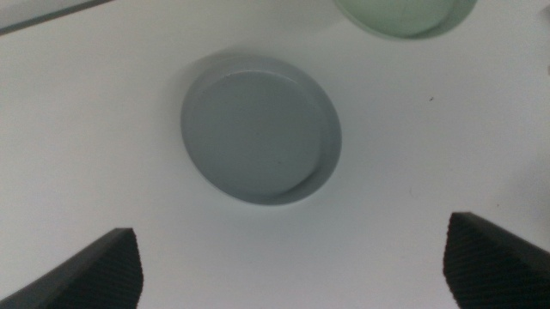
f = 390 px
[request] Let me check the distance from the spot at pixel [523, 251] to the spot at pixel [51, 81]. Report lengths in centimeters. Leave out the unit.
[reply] 45.0
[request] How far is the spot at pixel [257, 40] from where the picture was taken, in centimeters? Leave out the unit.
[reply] 50.5
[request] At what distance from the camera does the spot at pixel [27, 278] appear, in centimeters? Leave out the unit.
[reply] 34.2
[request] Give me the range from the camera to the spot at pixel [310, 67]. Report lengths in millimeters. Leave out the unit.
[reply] 512
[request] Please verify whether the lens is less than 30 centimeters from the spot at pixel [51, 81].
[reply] nope
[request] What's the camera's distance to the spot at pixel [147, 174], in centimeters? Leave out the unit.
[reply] 40.0
